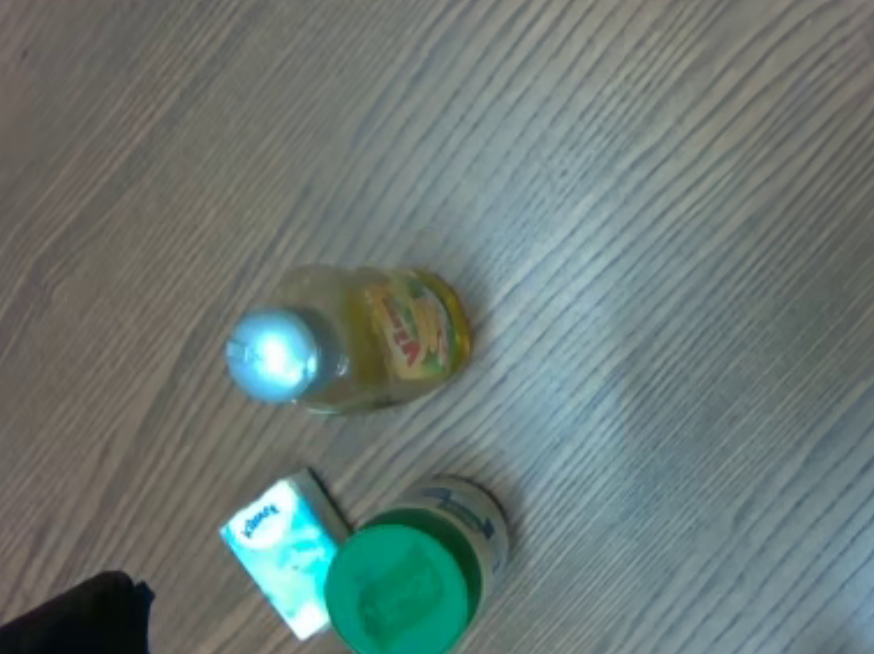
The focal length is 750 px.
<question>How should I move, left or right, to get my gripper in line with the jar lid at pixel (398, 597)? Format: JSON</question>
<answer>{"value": "left"}</answer>
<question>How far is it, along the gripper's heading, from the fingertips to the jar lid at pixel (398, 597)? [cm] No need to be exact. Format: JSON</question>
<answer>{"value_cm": 18}</answer>
